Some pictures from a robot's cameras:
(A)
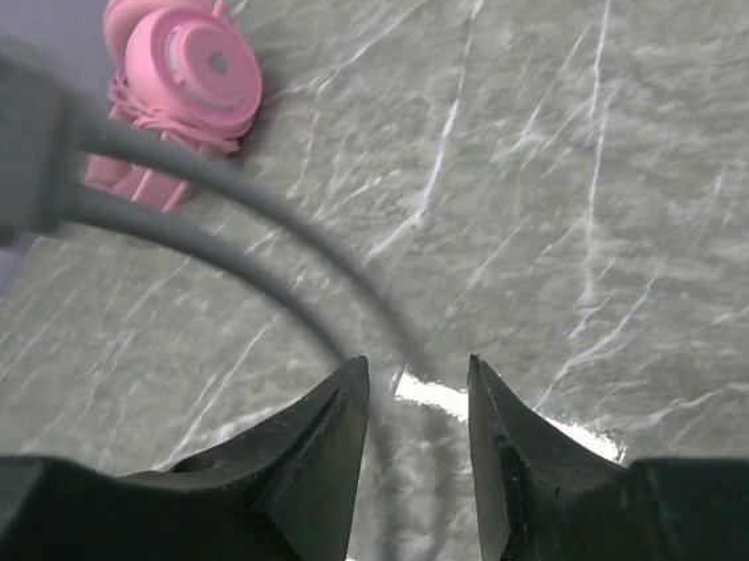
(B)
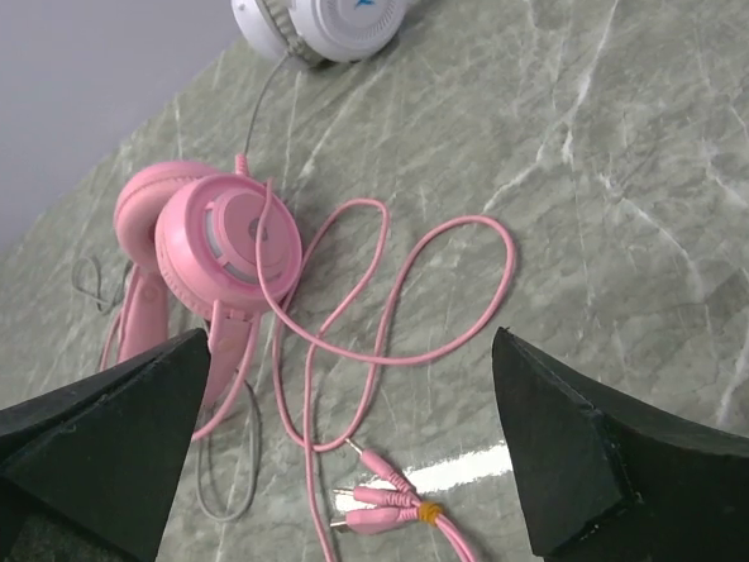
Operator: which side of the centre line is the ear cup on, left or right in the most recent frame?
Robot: left
